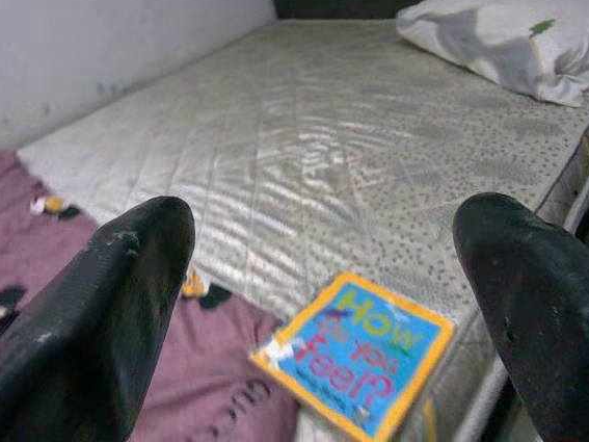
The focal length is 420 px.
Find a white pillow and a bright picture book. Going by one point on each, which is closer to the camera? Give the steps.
White pillow: pixel (514, 30), depth ~ 88.6 cm
Bright picture book: pixel (357, 352), depth ~ 46.5 cm
Compare the depths: 46.5 < 88.6
Closer: bright picture book
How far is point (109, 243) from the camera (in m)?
0.072
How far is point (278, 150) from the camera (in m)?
0.906
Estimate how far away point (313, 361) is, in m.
0.456
